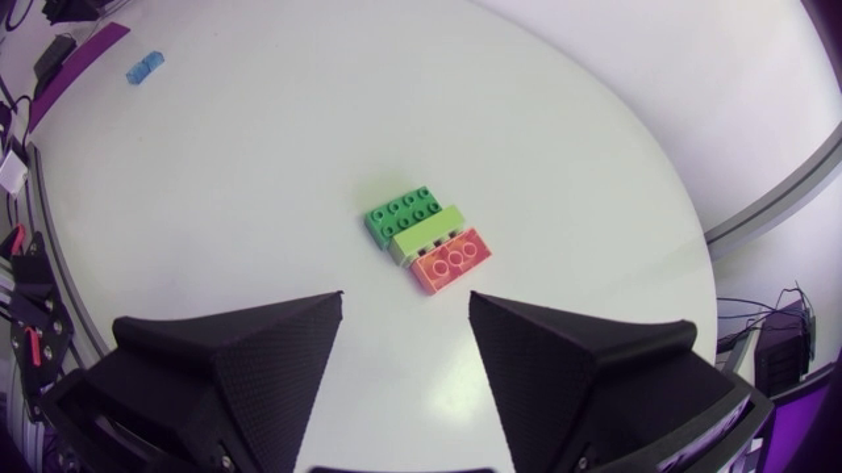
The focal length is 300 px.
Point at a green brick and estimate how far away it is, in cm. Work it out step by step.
Pixel: (396, 216)
Opposite edges: (371, 234), (430, 193)
Span in the image = sqrt((430 - 371)**2 + (234 - 193)**2) = 72 px
Real span ~ 6.4 cm
Depth = focal length * real span / span in the image = 300 * 6.4 / 72 = 26.7 cm
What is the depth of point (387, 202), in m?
0.280
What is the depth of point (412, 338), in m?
0.231
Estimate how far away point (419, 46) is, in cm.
40.8
